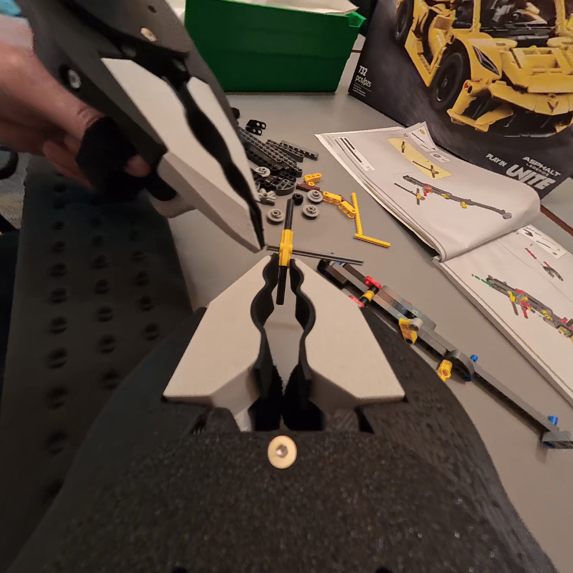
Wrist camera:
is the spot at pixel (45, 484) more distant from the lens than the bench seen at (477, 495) Yes
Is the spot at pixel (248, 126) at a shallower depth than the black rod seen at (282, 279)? No
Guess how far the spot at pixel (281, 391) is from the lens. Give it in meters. Around 0.164 m
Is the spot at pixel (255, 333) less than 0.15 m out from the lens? Yes
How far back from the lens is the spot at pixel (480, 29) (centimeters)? Around 32.1 cm
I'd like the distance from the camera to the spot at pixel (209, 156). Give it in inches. Around 4.9 in
